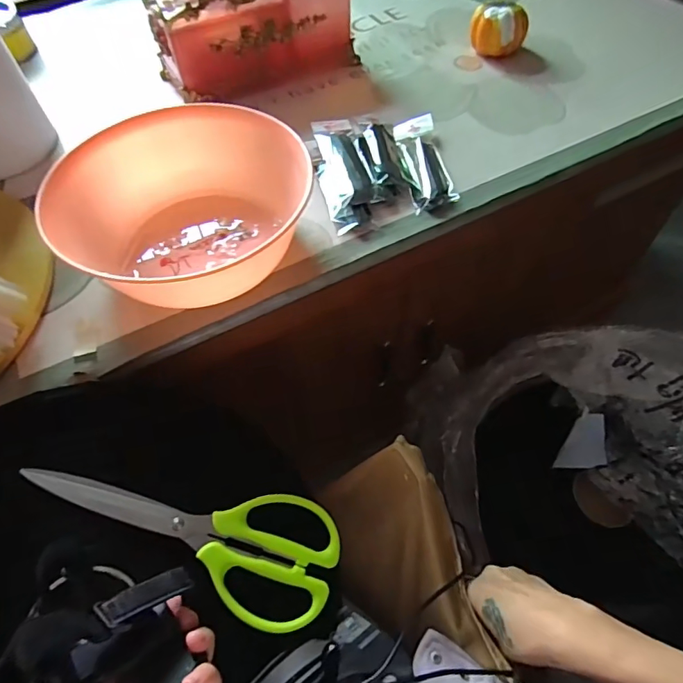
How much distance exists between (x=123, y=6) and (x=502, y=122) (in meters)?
0.728

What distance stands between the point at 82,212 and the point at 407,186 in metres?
0.340

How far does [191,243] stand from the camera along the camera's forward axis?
50.6 cm

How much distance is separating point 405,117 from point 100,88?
1.529ft

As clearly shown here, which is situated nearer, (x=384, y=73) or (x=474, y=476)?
(x=474, y=476)

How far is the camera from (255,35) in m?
0.627

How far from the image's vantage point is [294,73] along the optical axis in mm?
689

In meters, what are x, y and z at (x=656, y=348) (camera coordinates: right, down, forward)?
(0.443, 0.009, 0.668)

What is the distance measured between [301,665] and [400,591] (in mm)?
125

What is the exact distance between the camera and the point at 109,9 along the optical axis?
85.4 centimetres

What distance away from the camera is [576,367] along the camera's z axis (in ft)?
2.267

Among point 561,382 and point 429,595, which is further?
point 561,382

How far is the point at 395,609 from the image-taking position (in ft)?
1.417

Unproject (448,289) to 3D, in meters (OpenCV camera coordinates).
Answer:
(0.157, -0.076, 0.701)

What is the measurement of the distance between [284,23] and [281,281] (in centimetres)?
39.8

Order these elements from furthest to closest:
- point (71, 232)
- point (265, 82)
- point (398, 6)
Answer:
1. point (398, 6)
2. point (265, 82)
3. point (71, 232)

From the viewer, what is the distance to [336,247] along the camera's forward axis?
1.641 ft

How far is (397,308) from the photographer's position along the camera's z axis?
63.5 cm

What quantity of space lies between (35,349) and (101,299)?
0.074 metres

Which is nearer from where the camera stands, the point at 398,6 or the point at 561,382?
the point at 561,382

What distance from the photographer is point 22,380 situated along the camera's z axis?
42.3 cm

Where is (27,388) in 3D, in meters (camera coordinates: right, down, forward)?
(-0.275, 0.041, 0.416)

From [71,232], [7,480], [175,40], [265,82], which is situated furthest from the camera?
[265,82]
